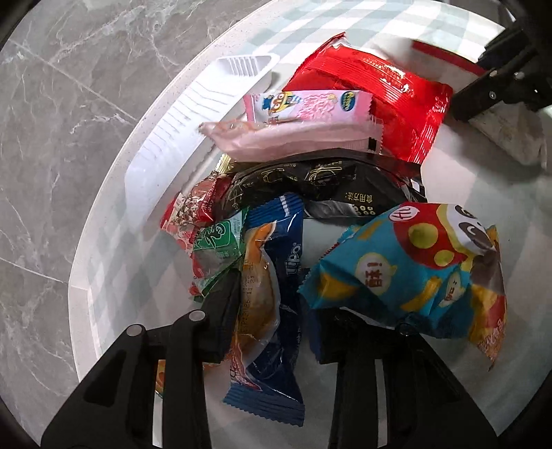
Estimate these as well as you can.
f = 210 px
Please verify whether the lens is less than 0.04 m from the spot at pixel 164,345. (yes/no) no
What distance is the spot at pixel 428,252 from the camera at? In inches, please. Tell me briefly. From where the picture was taken, the spot at pixel 428,252 is about 2.1 in away.
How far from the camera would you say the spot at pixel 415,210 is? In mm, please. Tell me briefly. The spot at pixel 415,210 has a depth from the camera of 67 mm.
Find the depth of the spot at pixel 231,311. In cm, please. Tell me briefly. From where the picture was taken, the spot at pixel 231,311 is about 8.4 cm away.
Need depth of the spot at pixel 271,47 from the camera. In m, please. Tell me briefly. The spot at pixel 271,47 has a depth from the camera of 0.310 m.
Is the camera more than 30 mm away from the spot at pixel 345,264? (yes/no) yes
